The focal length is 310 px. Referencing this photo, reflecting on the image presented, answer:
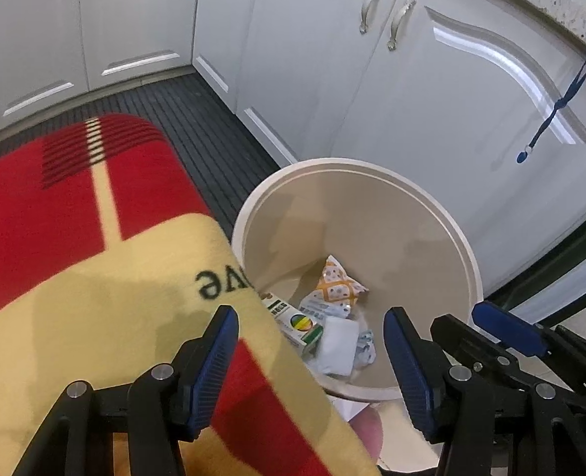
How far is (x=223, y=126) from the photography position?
1.022 m

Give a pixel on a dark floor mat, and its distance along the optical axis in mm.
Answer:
(195, 113), 1041 mm

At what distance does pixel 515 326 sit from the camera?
0.154 meters

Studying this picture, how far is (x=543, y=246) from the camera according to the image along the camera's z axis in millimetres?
351

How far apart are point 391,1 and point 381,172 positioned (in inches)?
12.69

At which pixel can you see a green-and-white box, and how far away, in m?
(297, 326), 0.442 m

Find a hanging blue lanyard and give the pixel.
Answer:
(562, 102)

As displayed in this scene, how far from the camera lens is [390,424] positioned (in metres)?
0.534

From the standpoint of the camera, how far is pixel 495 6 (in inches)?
10.19

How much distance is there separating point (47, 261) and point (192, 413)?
5.91 inches

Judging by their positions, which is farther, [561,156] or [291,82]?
[291,82]

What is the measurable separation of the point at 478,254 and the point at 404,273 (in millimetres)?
165

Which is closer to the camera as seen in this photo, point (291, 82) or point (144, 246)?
point (144, 246)

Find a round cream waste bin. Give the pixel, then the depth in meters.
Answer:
[355, 166], 0.354 meters

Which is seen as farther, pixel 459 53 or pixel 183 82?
pixel 183 82

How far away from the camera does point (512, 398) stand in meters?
0.062

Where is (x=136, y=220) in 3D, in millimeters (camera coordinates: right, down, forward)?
(-98, -11, 175)

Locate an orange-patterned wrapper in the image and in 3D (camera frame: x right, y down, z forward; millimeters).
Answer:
(337, 286), at (69, 75, 472)

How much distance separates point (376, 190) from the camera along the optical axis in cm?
37.3

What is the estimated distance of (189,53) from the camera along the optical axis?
1108 millimetres

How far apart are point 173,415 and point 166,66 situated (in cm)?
138.9

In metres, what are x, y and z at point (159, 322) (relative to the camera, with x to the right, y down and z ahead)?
(-0.070, 0.044, 0.146)
